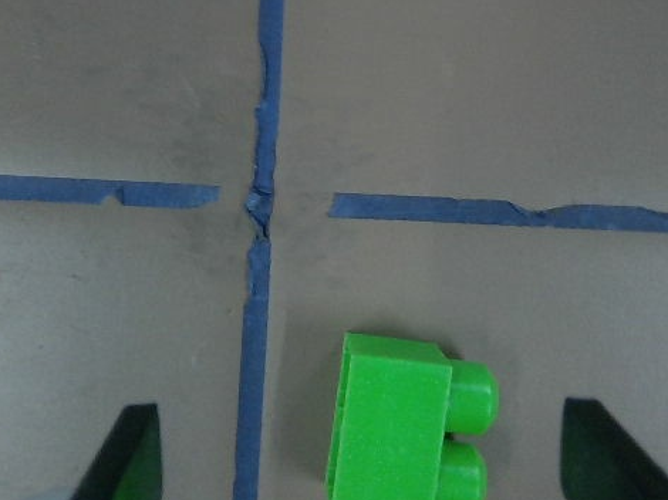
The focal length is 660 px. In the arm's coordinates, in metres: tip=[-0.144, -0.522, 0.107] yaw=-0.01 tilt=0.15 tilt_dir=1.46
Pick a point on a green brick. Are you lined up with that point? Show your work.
Green brick: at (405, 395)
Spot straight below the gripper: (334, 331)
Error right in the image ≈ 0.023 m
Error up in the image ≈ -0.017 m
Image right, in the arm's axes = (cos(yaw), sin(yaw)) = (cos(-0.01), sin(-0.01)) = (1.000, -0.010)
Image up, in the arm's axes = (-sin(yaw), cos(yaw)) = (0.010, 1.000)
Move = error right · image right + error up · image up = 0.023 · (1.000, -0.010) + (-0.017) · (0.010, 1.000) = (0.023, -0.017) m
Target = tip + move = (-0.144, -0.522) + (0.023, -0.017) = (-0.121, -0.539) m
Distance to move = √(0.023² + (-0.017)²) = 0.029 m
Lined up (within 0.02 m)? 0.029 ≥ 0.02, so no
